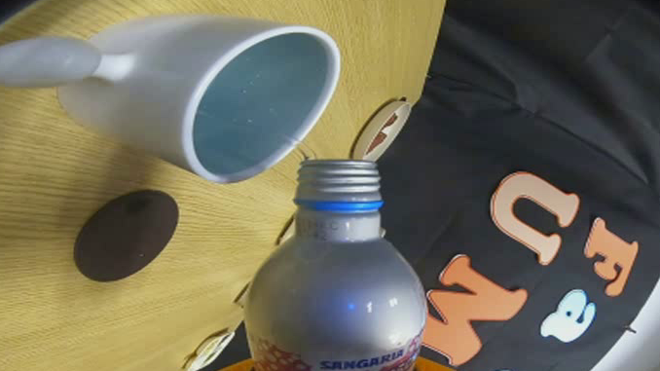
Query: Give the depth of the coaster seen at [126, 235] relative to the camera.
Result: Somewhere near 8 in.
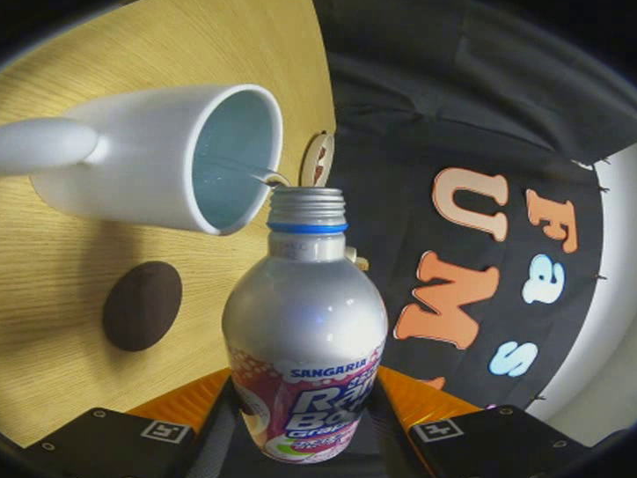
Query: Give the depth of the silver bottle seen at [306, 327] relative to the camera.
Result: Somewhere near 3 in.
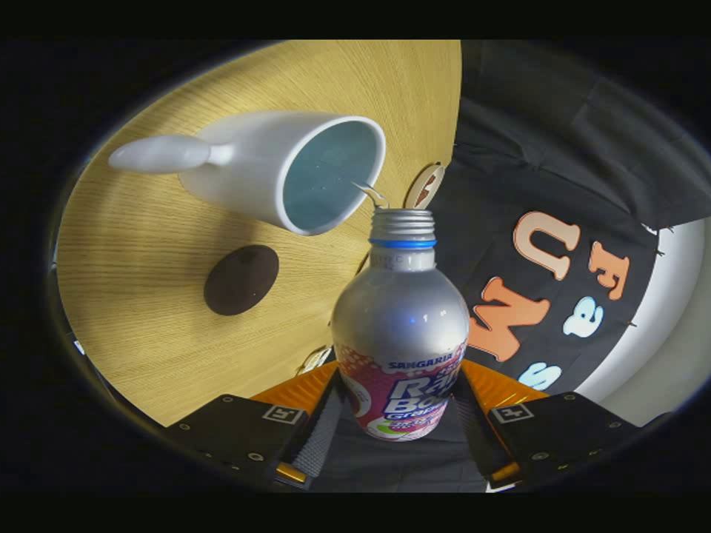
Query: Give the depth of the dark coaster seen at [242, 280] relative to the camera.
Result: Somewhere near 10 in.
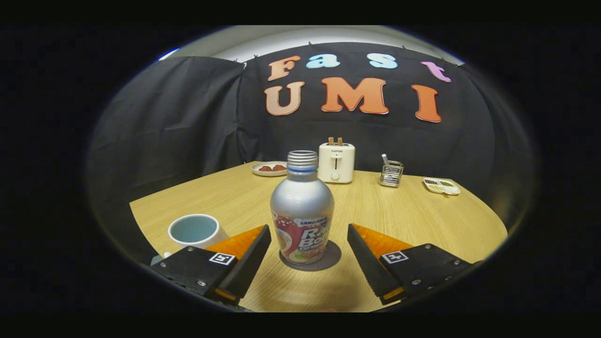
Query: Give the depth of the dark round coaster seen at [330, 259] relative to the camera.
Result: Somewhere near 8 in.
